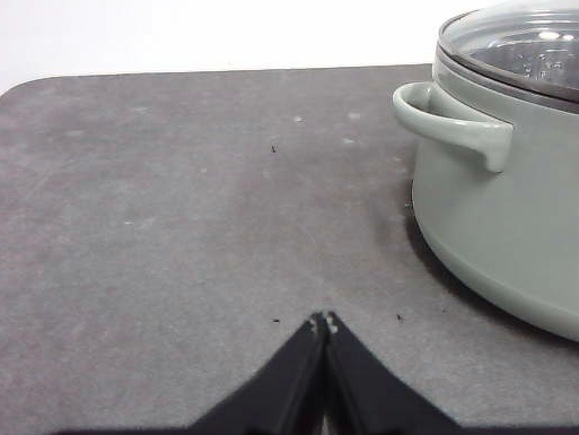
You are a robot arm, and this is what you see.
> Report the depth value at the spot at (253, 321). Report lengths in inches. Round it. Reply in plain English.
The distance from the camera to the spot at (253, 321) comes out to 12 inches.
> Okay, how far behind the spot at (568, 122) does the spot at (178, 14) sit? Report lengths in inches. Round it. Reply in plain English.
Relative to the spot at (568, 122), the spot at (178, 14) is further back by 21 inches.
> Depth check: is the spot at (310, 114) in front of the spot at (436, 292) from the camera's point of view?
no
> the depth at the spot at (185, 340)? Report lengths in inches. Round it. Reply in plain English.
The distance from the camera to the spot at (185, 340) is 12 inches.
